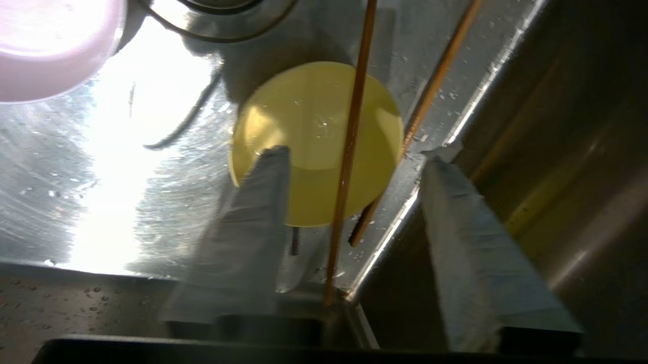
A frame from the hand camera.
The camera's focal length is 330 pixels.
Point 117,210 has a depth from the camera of 24 cm.
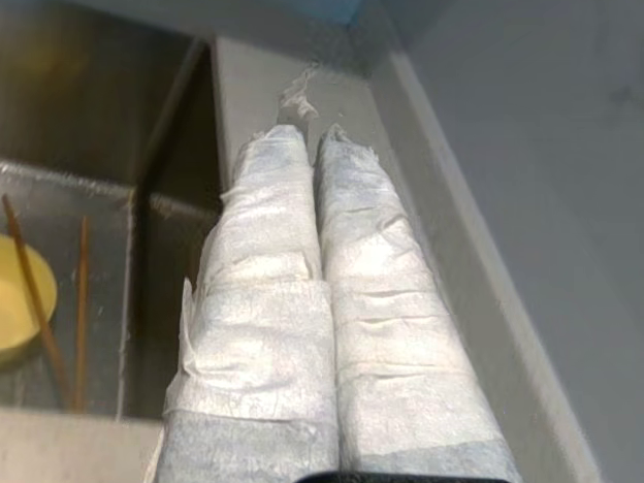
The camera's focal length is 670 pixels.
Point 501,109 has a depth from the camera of 51 cm.
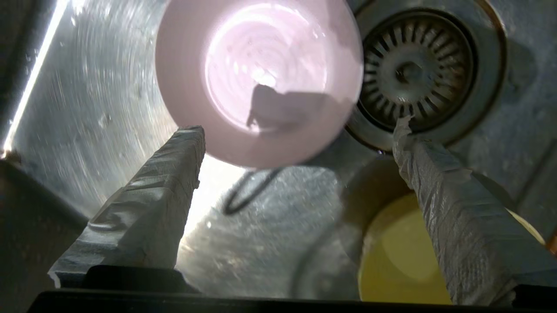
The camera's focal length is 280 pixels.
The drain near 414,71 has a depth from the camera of 20 cm.
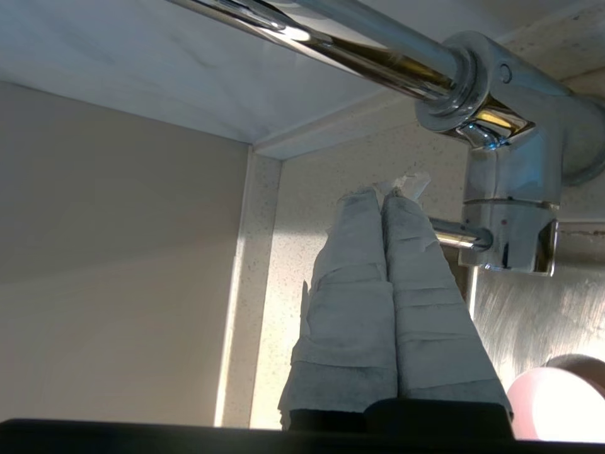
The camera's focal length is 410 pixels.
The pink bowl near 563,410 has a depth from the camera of 39 cm.
